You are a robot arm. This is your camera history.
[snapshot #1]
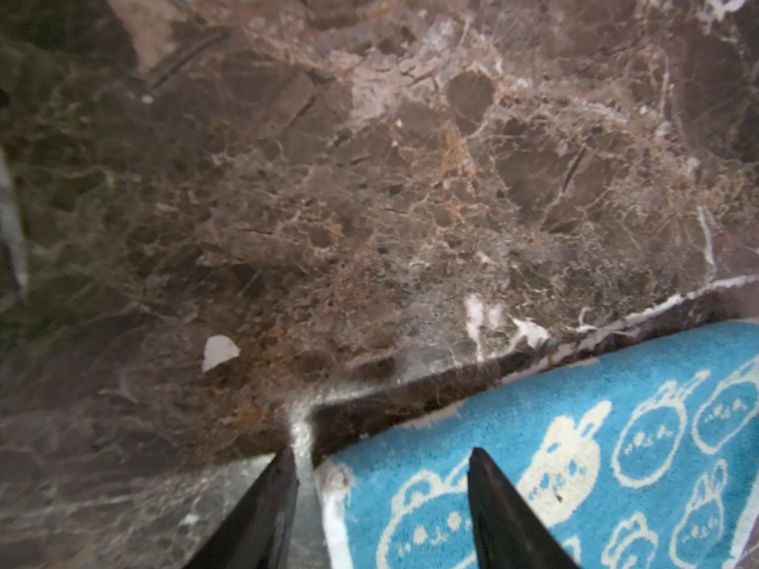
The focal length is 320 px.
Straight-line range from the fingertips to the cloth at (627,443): 13 centimeters.
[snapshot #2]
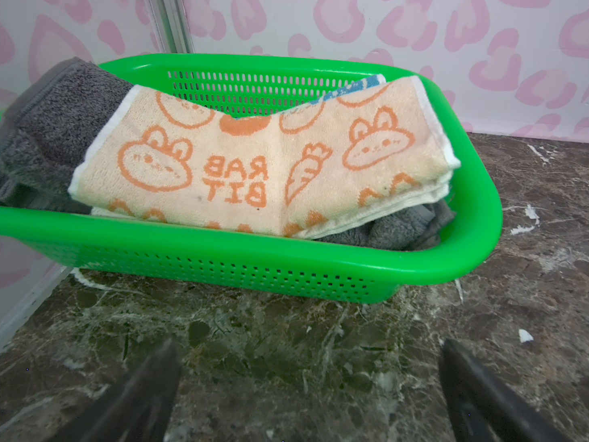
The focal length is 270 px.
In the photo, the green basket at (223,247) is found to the left of the gripper.
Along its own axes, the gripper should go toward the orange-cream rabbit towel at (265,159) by 3 centimeters left and 1 centimeter up.
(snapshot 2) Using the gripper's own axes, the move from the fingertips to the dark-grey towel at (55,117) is 18 centimeters left, 5 centimeters up and 14 centimeters forward.
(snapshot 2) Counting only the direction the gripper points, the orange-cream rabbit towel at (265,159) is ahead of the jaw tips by 16 centimeters.
